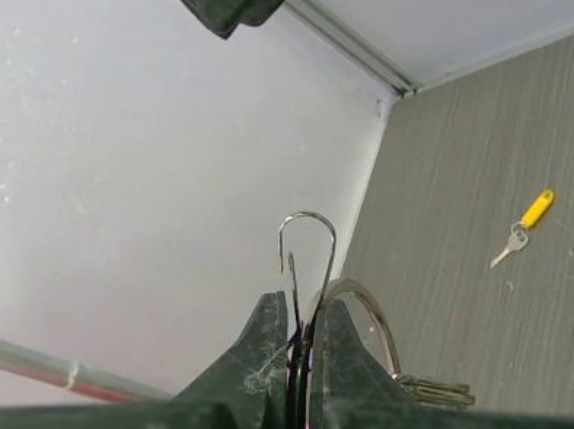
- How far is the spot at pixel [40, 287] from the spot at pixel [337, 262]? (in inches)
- about 16.5 in
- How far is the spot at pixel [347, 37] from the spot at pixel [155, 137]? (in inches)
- about 14.2 in
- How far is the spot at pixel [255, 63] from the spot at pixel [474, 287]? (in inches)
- about 17.7 in
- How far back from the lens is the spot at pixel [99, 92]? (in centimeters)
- about 72.4 cm
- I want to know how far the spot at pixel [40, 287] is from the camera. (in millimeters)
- about 667 mm
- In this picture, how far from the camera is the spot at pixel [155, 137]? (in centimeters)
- about 75.7 cm
